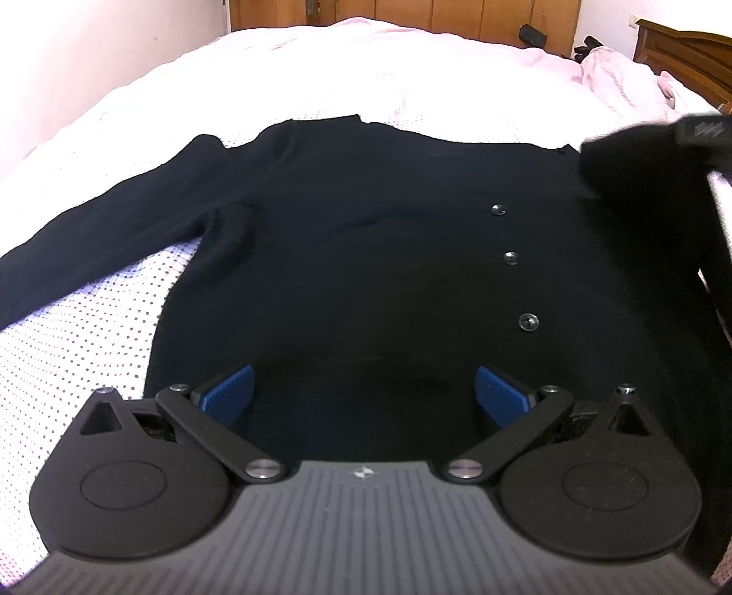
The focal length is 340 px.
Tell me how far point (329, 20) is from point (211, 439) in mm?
2971

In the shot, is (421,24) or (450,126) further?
(421,24)

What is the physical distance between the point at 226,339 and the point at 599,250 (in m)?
0.275

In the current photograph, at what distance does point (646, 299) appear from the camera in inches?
7.86

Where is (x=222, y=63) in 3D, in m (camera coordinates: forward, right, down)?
(0.605, -0.343, -0.518)

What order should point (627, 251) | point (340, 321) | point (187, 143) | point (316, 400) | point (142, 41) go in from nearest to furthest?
point (316, 400), point (340, 321), point (627, 251), point (187, 143), point (142, 41)

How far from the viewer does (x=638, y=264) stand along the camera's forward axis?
22.1 centimetres

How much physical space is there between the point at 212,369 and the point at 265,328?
3.7 cm

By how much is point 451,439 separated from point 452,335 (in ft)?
0.188

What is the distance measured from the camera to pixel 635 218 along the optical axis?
9.60 inches

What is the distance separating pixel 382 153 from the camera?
0.979 feet

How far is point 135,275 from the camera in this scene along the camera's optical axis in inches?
7.58

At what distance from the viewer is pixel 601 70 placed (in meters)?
0.902

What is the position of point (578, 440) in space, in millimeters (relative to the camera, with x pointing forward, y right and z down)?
(60, 47, 34)

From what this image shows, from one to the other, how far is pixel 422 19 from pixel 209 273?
2607mm

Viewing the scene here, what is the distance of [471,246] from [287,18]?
2995 mm

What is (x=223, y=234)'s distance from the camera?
0.692ft

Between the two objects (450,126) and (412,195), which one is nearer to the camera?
(412,195)

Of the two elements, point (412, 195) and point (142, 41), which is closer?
point (412, 195)

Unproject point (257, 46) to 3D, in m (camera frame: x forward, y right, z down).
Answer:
(0.743, -0.319, -0.680)

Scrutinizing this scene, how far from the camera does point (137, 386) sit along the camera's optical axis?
142 mm

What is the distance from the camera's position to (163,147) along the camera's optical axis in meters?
0.312

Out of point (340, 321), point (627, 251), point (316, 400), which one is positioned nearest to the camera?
point (316, 400)
